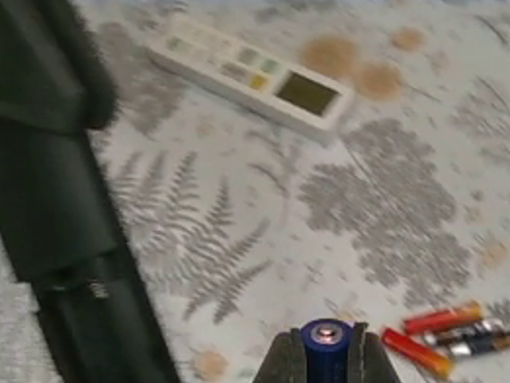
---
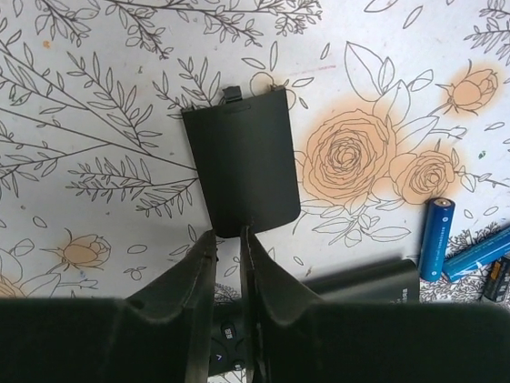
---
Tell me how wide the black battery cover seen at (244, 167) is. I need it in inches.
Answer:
1.5 in.
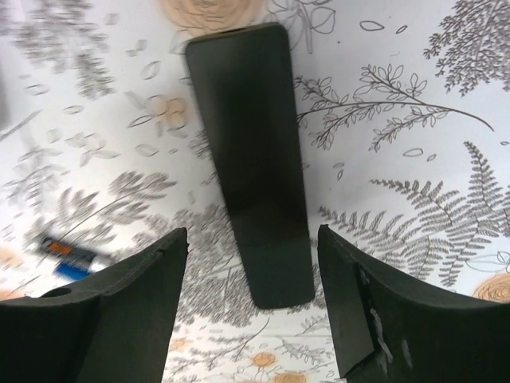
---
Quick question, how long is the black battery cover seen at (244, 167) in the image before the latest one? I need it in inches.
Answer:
2.4 in.
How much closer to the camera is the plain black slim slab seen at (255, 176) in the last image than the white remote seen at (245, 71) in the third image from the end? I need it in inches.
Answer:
14.0 in.
